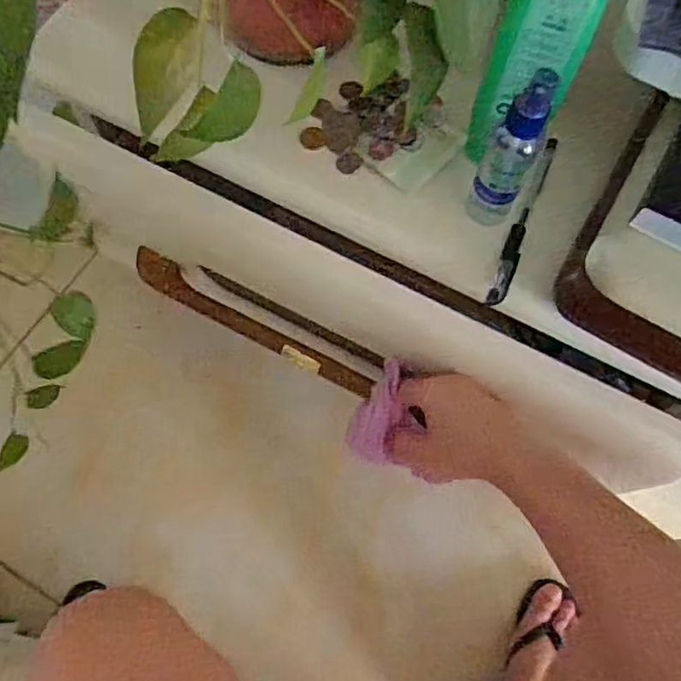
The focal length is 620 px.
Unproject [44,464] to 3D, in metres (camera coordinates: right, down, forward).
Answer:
(-0.372, 0.155, 0.778)

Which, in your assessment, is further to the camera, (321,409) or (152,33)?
(321,409)

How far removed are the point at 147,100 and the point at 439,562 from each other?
0.603 metres

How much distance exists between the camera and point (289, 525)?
81.1 cm

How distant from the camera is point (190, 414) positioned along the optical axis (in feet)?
2.767

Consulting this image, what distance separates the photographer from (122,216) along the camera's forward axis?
83.2cm

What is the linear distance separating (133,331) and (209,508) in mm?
259

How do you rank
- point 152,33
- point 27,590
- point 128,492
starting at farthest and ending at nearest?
point 128,492 > point 27,590 > point 152,33

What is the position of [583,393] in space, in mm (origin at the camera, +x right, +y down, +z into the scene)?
(177, 39, 447)

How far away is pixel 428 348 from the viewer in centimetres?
53.7

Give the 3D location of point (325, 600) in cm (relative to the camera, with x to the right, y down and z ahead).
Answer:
(-1.9, 32.8, 77.6)

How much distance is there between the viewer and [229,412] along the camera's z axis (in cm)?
84.7

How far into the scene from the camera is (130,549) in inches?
31.06

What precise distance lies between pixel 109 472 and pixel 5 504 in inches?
4.77

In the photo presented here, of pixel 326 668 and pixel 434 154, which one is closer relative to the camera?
pixel 434 154

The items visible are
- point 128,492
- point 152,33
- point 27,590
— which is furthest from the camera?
point 128,492

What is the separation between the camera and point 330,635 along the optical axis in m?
0.766

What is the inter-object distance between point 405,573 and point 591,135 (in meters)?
0.559

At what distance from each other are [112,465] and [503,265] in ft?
1.975

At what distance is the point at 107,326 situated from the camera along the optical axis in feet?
2.741

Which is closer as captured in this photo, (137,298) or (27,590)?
(27,590)

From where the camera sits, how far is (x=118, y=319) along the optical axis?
2.756 ft

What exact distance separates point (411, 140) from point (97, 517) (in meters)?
0.618
